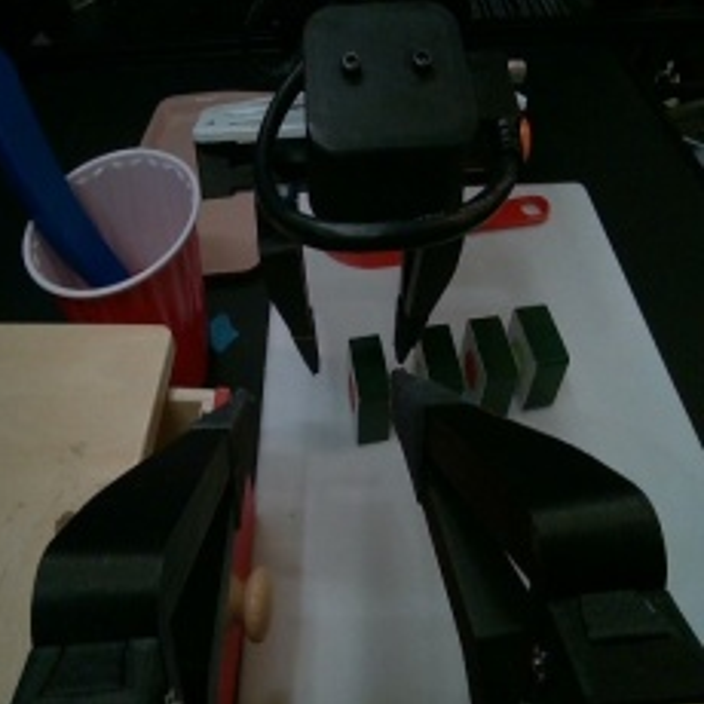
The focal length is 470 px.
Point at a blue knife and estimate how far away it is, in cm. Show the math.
Location: (13, 127)
Edges: (14, 185), (56, 161)
Apparent size = √((56 − 14)² + (185 − 161)²) = 48 px
True size ≈ 2.4 cm
Distance = focal length × true size / apparent size = 470 × 2.4 / 48 = 23.5 cm
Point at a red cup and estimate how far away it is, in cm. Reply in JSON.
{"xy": [111, 234], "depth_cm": 30.5}
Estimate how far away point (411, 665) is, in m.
0.23
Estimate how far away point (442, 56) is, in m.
0.16
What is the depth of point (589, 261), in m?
0.35
